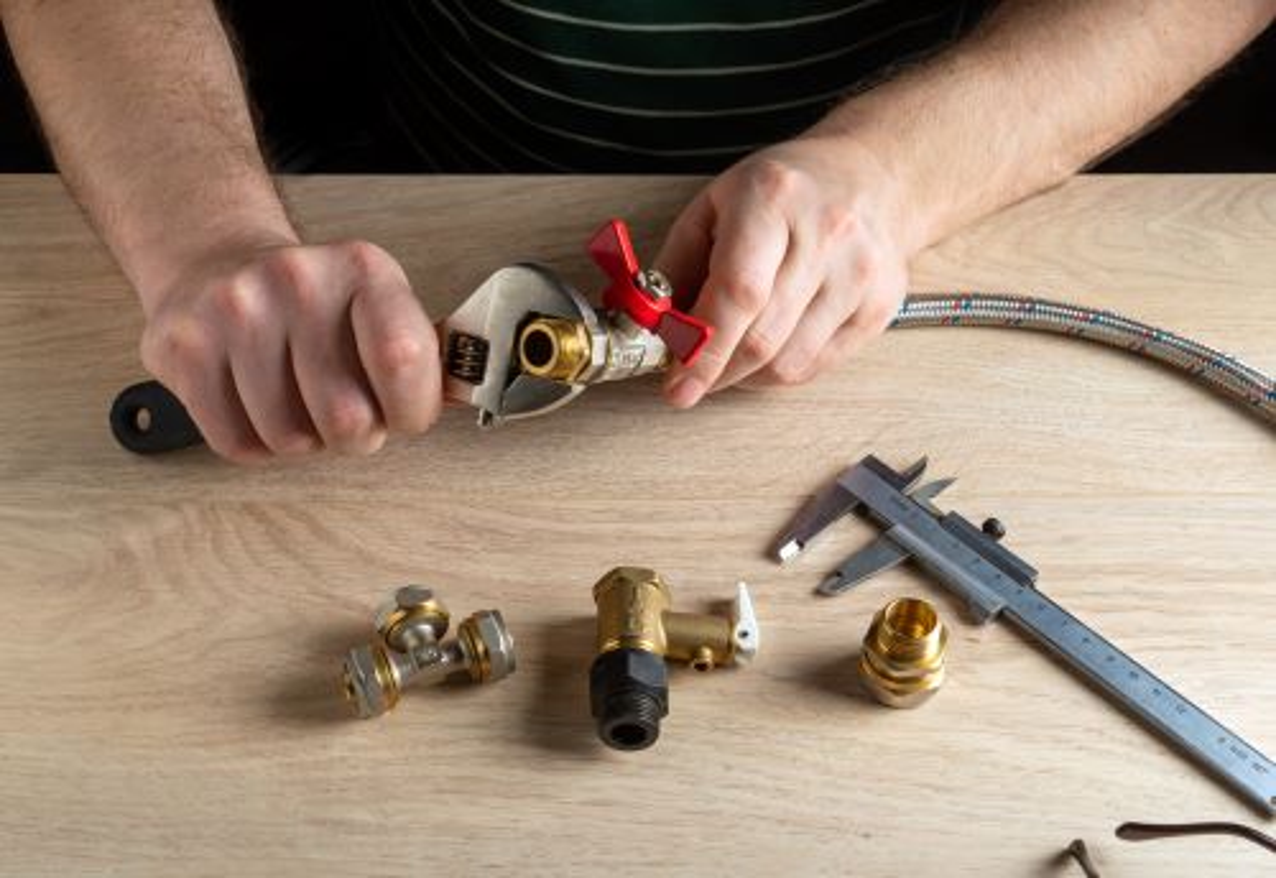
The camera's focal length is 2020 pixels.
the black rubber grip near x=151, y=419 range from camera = 73.8 centimetres
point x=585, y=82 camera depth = 90.9 centimetres
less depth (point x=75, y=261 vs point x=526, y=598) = point x=526, y=598
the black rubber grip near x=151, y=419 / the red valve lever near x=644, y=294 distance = 19.5 centimetres
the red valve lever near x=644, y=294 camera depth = 67.8 centimetres
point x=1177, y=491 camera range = 74.1 centimetres
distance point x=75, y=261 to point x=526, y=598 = 25.2 centimetres
